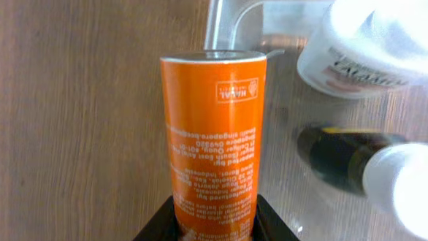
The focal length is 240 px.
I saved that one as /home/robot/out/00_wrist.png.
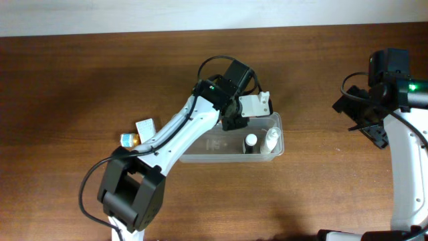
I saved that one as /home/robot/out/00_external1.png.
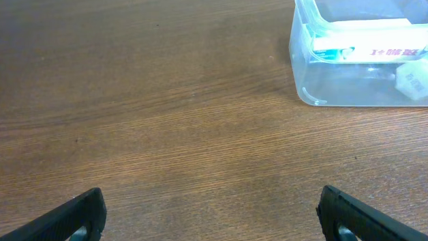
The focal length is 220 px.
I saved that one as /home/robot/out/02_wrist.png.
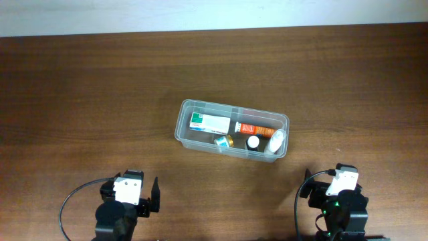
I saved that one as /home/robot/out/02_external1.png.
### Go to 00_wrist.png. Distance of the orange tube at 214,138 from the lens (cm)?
6.4cm

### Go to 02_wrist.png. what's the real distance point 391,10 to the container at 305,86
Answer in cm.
15.4cm

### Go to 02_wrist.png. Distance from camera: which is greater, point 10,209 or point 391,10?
Point 391,10

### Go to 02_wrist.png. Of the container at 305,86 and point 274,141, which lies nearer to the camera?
Point 274,141

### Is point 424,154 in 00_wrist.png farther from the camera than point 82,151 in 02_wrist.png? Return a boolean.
False

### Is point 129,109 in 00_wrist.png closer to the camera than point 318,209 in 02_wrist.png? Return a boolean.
False

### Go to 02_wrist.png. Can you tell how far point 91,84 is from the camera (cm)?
29.8cm

